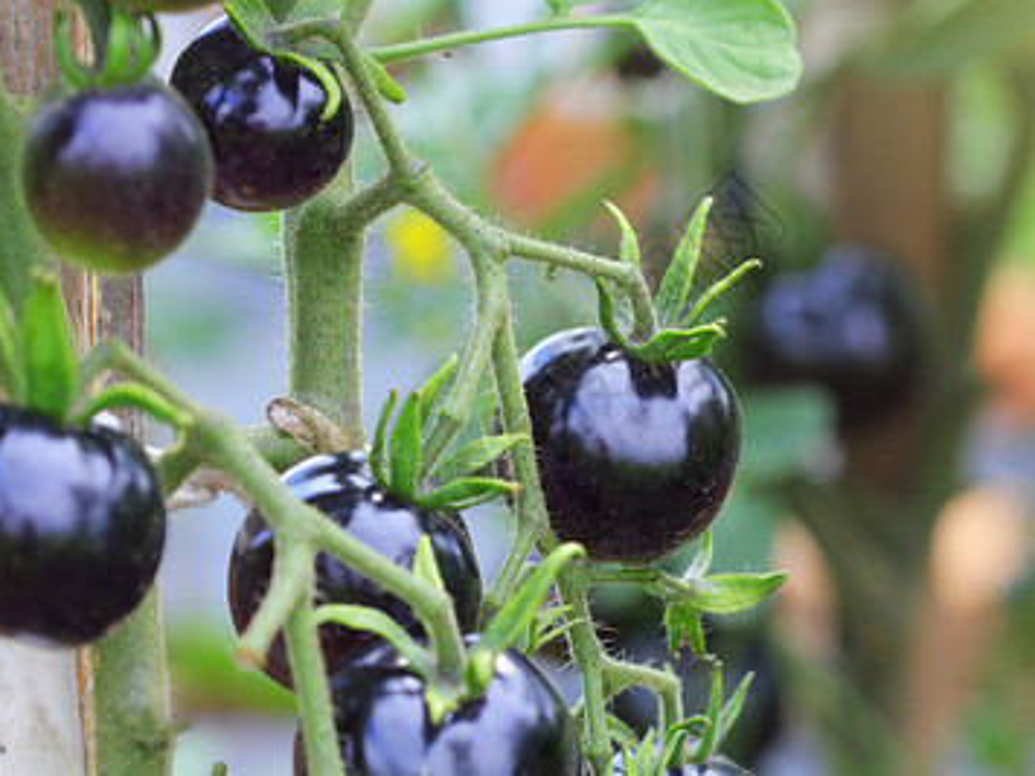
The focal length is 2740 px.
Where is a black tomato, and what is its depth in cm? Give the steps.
Location: (341, 582)
Edges: (231, 568), (469, 542)
Apparent size = √((469 − 231)² + (568 − 542)²) = 239 px
Actual size ≈ 4.0 cm
Depth = focal length × actual size / apparent size = 2740 × 4.0 / 239 = 45.9 cm
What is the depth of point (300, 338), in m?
0.495
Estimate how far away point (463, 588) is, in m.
0.458
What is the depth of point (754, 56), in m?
0.517
